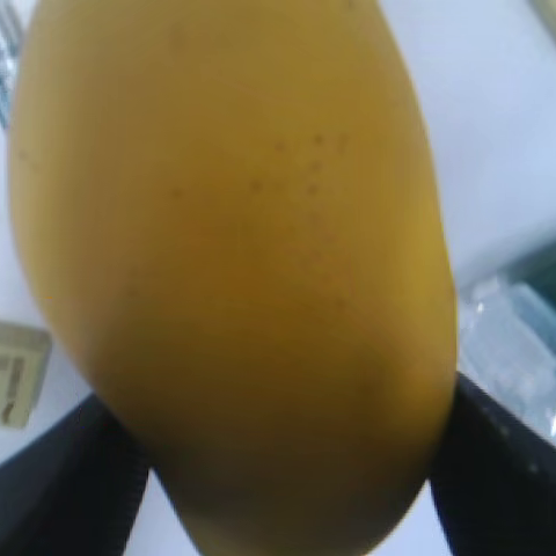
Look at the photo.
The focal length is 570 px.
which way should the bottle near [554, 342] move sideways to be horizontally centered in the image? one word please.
Left
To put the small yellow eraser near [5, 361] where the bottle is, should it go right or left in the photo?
Right
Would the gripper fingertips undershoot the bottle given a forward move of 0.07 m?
No
